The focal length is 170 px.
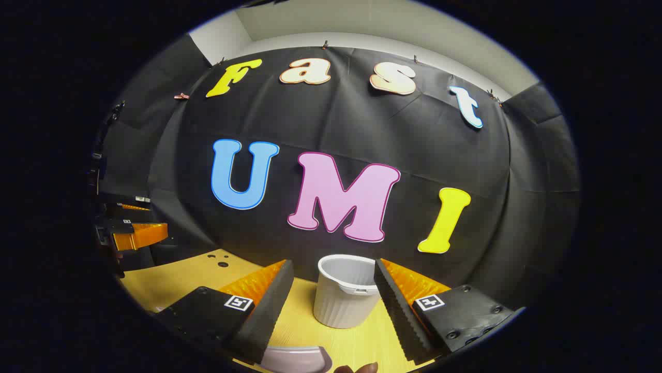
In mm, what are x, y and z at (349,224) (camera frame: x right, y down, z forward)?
(60, 128, 545)

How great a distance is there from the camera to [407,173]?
50.8 centimetres

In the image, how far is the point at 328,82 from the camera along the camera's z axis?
0.50 metres

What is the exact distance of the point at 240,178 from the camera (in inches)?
22.43

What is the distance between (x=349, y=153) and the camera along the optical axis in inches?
20.14

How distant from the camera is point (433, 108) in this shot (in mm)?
475

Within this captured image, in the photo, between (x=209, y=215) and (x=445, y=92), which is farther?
(x=209, y=215)

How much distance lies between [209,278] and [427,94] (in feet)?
3.80

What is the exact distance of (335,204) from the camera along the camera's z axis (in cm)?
53.3

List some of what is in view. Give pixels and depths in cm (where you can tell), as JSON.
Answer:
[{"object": "pale dustpan", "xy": [296, 358]}, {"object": "bin", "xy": [344, 298], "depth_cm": 28.6}]

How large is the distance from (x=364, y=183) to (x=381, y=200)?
3.29 inches

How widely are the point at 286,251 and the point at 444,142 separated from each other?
759 mm

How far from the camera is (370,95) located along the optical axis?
0.49 m

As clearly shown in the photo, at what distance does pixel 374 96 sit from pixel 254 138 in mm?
475

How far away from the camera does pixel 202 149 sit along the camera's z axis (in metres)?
0.57

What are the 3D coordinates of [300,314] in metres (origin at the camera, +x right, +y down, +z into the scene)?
(-0.099, 0.433, 0.369)
